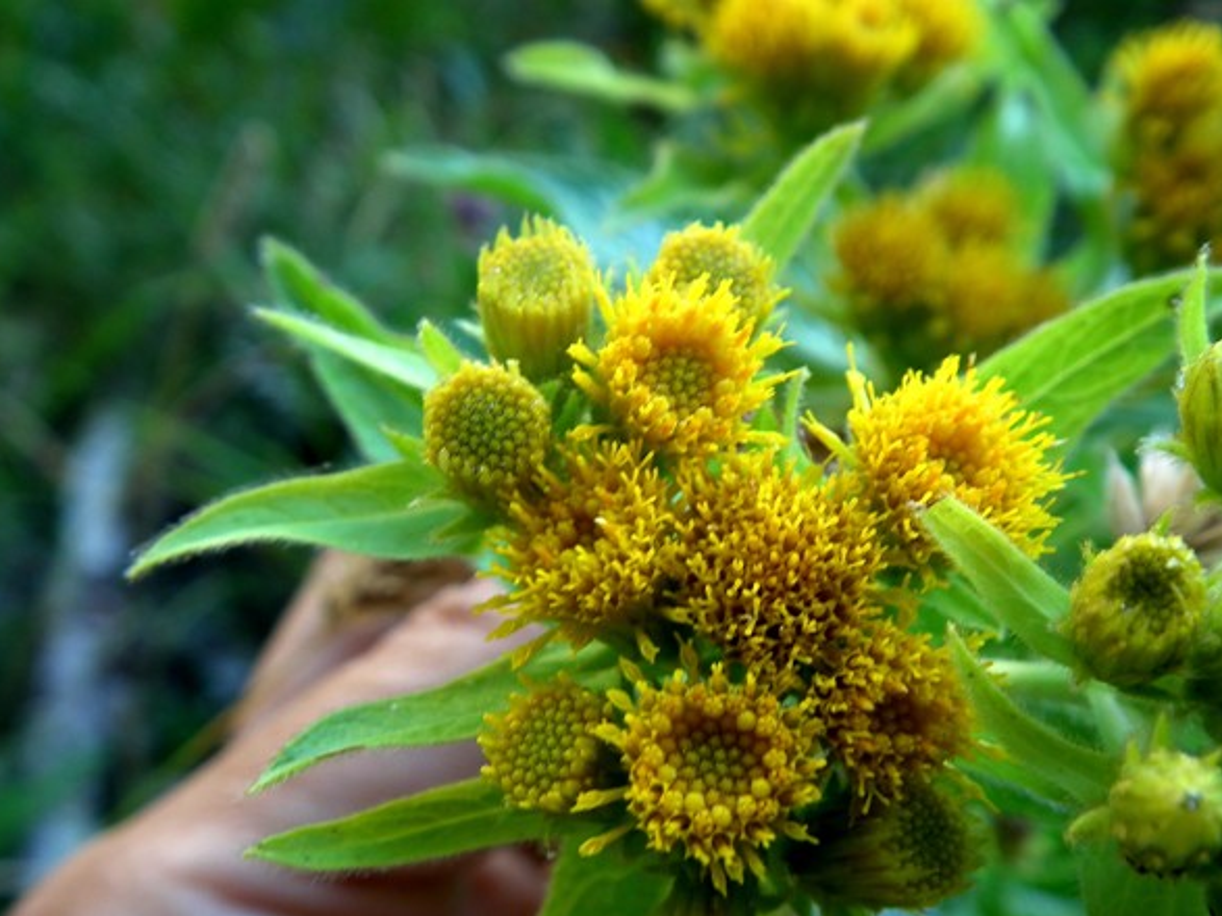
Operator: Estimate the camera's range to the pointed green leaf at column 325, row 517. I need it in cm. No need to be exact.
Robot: 13 centimeters
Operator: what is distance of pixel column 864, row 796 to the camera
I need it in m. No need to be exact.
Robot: 0.11 meters
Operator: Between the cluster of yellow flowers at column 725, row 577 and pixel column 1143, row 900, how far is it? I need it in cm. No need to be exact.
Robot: 3 centimeters
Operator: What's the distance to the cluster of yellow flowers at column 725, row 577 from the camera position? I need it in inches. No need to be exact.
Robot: 4 inches
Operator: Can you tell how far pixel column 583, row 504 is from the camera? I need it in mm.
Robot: 117 millimeters
